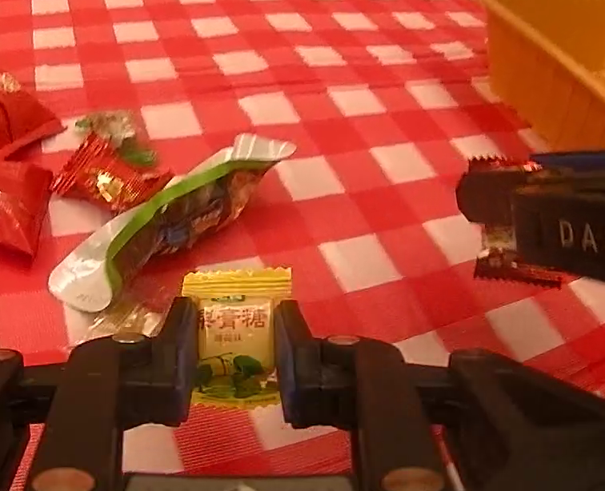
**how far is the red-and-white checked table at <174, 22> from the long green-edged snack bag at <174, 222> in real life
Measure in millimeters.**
217 mm

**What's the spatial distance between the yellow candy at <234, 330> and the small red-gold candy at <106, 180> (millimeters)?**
128 mm

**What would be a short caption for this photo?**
Gripper picking up a wrapped sweet

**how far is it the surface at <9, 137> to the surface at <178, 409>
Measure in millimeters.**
213 mm

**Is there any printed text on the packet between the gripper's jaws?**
Yes, there is.

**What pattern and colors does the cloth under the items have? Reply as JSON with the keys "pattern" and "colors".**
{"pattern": "checked", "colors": ["red", "white"]}

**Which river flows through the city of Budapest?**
The Danube

